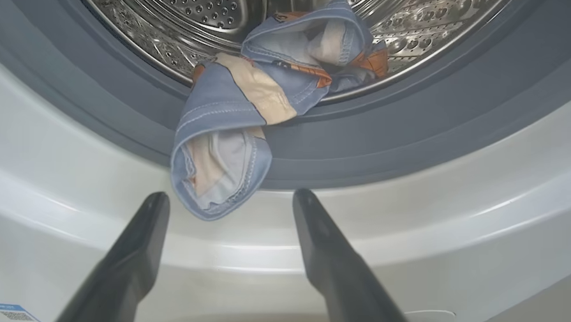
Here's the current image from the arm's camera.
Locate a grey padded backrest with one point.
There isn't a grey padded backrest in this view.
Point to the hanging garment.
(226, 132)
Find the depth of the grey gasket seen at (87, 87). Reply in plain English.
Looks like 0.148 m.
